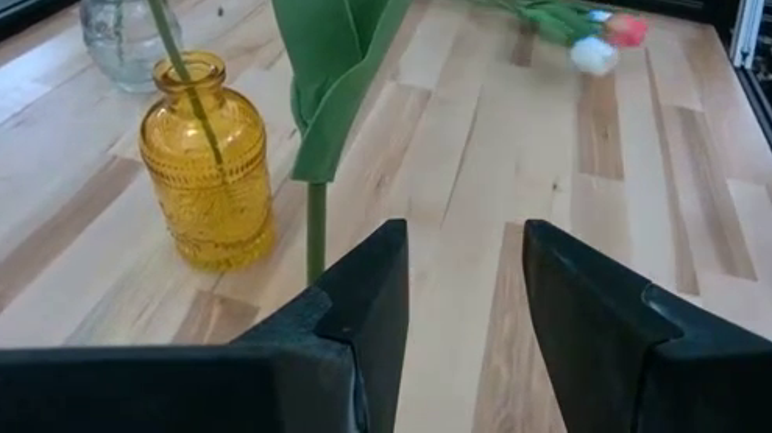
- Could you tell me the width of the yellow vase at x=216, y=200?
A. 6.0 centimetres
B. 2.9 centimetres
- A. 6.0 centimetres
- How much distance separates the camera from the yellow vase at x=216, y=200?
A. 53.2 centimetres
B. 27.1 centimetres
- B. 27.1 centimetres
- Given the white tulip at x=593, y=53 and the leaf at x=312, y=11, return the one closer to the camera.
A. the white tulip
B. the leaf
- B. the leaf
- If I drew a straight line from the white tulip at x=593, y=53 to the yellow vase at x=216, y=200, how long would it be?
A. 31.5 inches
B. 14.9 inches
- B. 14.9 inches
